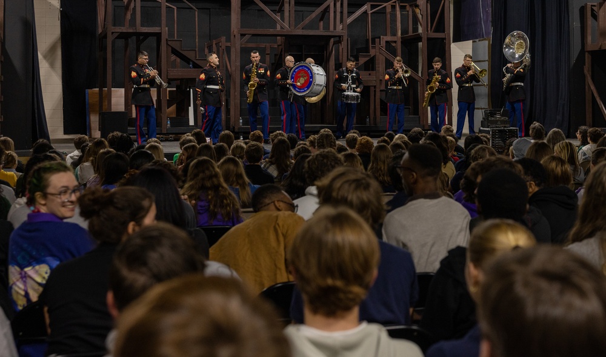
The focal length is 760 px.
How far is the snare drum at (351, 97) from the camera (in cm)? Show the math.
Endpoints: (341, 97), (360, 98)
Actual span ≈ 35.9 cm
Apparent span = √((360 - 341)² + (98 - 97)²) = 19 px
Distance from the camera = focal length × actual span / apparent span = 760 × 35.9 / 19 = 1436.0 cm
